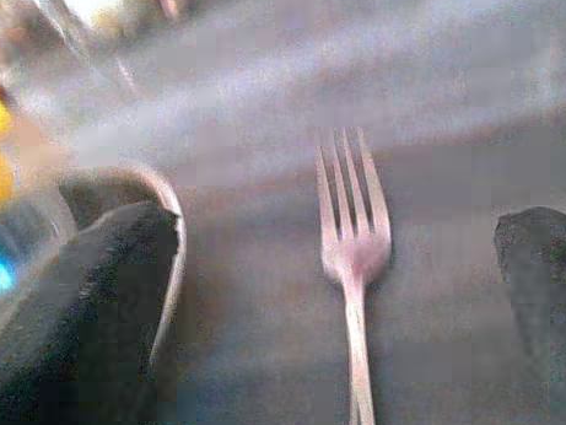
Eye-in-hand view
Question: What is the depth value of the fork at <351, 280>? (Unit: millimeters) Number only.
Answer: 141

Question: What distance is the surface at <464, 343> from the camera at? (Unit: millimeters) Number only.
Answer: 115

Question: Camera distance of the surface at <198, 417>? (Unit: millimeters) Number only.
Answer: 136

Question: Guess how far the surface at <31, 240> is from the lens. (Unit: millimeters) Number only.
Answer: 212

Question: Report the depth value at the surface at <559, 161>. (Unit: millimeters) Number only.
Answer: 140

Question: How much distance separates the camera from the surface at <119, 419>? (Unit: millimeters) Number only.
Answer: 73

